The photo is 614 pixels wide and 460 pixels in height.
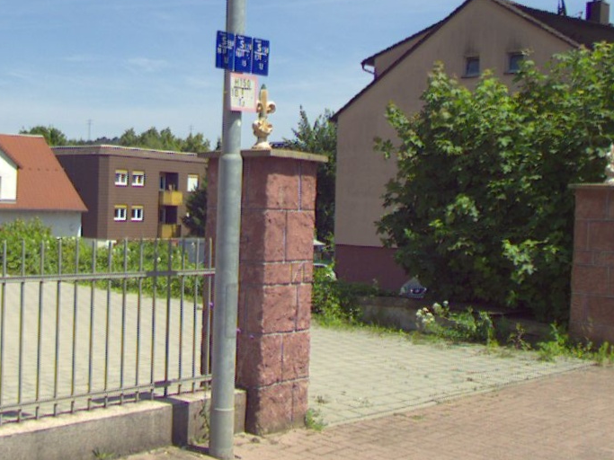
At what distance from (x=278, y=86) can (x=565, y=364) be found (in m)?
5.34

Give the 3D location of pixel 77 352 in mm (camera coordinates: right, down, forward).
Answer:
(-2173, 1138, 8335)

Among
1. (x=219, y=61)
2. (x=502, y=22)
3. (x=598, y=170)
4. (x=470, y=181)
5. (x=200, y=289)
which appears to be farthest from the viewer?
(x=502, y=22)

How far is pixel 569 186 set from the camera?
11.4 metres

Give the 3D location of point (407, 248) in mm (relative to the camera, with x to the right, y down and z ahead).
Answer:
(1204, 223, 11952)

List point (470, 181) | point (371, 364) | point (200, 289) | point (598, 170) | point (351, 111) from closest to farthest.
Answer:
point (200, 289)
point (371, 364)
point (598, 170)
point (470, 181)
point (351, 111)

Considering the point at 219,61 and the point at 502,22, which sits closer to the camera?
the point at 219,61

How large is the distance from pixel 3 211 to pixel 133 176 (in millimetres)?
30111

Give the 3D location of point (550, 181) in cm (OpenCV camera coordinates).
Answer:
(278, -56, 1161)

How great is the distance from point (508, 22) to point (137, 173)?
135 feet

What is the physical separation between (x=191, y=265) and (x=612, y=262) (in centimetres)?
615

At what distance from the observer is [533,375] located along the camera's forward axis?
8.67 metres

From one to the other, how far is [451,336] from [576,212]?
1916 millimetres

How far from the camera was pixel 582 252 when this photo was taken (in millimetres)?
10509

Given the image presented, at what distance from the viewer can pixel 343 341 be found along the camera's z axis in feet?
33.4

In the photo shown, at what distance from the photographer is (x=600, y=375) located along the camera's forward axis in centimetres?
889

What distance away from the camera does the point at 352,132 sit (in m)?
42.7

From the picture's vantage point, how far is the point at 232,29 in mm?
5012

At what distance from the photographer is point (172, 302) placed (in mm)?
5433

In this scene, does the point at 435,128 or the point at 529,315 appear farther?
the point at 435,128

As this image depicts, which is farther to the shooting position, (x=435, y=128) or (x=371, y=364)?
(x=435, y=128)

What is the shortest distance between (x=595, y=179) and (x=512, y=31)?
28.6 meters

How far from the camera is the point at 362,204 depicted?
139 feet
